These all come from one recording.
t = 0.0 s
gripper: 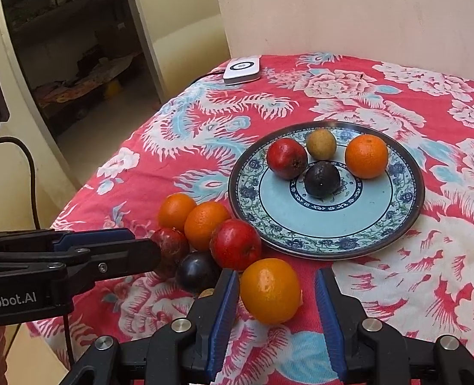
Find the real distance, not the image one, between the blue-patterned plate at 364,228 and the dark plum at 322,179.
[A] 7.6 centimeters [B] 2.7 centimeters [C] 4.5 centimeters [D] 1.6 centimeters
[C] 4.5 centimeters
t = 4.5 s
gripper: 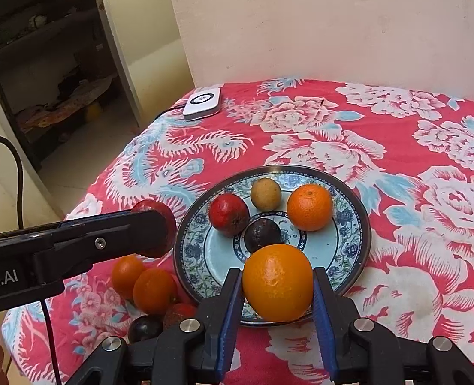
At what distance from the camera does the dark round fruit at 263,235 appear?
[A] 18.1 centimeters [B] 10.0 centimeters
[A] 18.1 centimeters
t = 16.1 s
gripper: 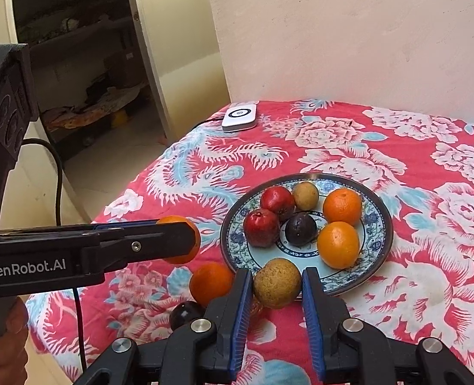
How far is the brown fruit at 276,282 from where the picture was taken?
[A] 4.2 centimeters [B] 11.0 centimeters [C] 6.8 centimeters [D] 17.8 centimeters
[B] 11.0 centimeters
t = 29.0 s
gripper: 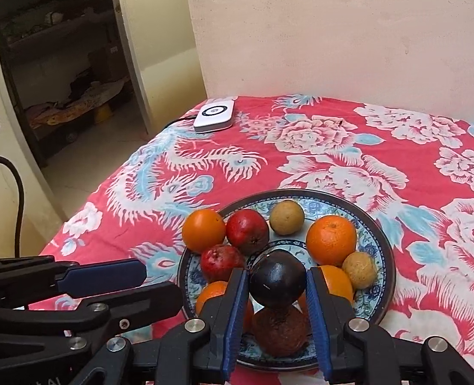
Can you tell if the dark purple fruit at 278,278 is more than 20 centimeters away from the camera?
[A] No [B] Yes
[A] No
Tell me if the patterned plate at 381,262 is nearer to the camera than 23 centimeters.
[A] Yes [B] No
[A] Yes
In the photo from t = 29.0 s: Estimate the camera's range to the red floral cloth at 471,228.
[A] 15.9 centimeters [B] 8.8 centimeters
[A] 15.9 centimeters
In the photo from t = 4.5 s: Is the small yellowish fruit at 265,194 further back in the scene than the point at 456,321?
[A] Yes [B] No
[A] Yes
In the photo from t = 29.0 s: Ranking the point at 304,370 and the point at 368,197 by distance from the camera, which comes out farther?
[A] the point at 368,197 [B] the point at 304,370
[A] the point at 368,197
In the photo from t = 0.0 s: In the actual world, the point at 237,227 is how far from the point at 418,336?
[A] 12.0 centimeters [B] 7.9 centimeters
[A] 12.0 centimeters
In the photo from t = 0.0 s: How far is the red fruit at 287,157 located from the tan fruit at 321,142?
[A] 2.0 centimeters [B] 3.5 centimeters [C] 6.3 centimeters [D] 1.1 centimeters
[B] 3.5 centimeters
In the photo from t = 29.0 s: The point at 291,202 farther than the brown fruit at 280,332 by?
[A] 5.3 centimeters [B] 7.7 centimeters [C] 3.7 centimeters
[B] 7.7 centimeters
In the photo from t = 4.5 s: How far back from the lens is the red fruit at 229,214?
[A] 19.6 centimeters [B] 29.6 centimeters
[A] 19.6 centimeters
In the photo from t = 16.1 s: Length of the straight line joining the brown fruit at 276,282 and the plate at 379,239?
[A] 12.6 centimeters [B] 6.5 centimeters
[A] 12.6 centimeters
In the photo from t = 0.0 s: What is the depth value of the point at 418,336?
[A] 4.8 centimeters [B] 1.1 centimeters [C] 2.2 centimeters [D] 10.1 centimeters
[D] 10.1 centimeters
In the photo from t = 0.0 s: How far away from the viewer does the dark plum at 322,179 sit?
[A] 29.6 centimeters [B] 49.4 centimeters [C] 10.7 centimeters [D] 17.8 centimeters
[D] 17.8 centimeters
